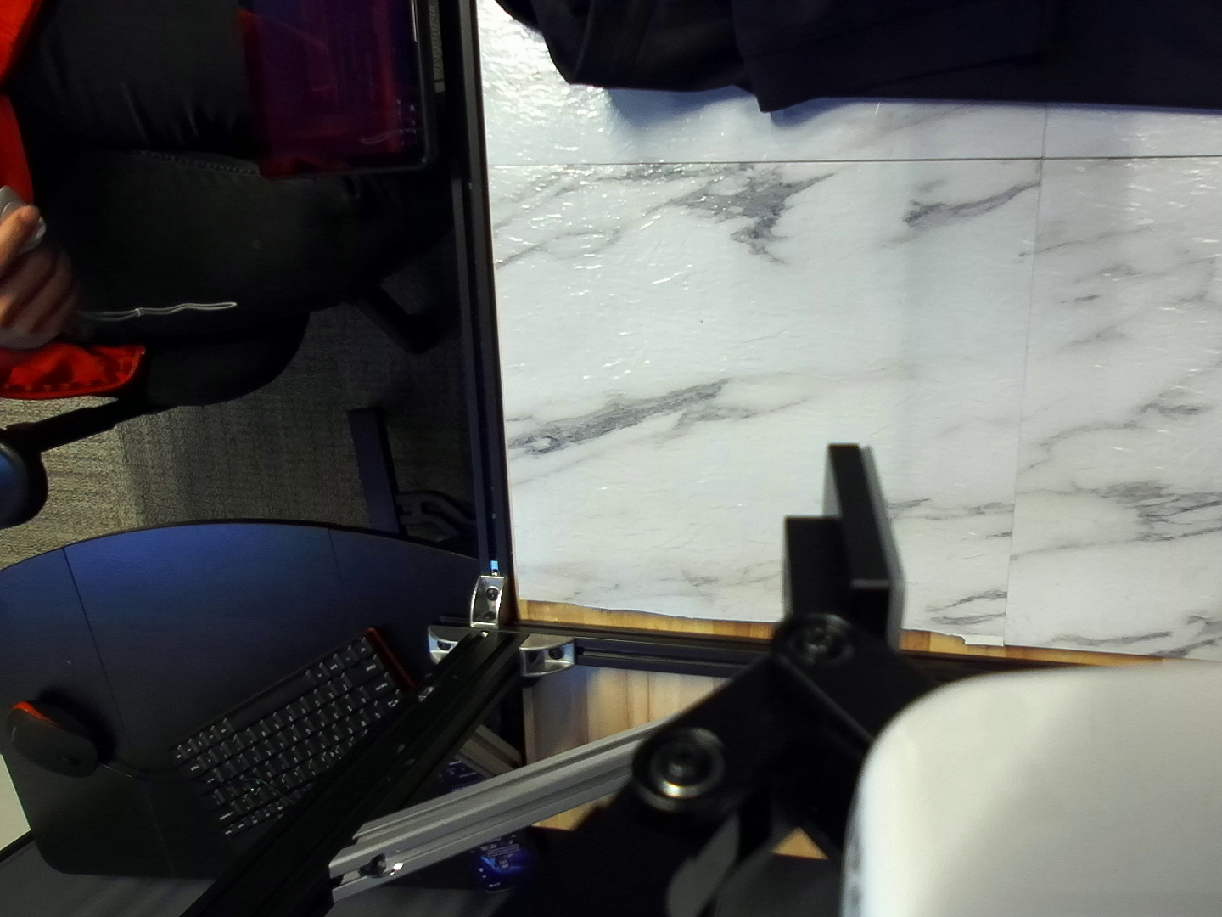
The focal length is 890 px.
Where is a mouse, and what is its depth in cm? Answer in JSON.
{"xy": [51, 737], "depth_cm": 92.2}
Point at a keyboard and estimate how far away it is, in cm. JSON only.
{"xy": [260, 752], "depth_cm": 88.0}
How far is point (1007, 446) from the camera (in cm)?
50.3
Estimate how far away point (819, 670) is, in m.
0.101
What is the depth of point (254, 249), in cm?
89.8
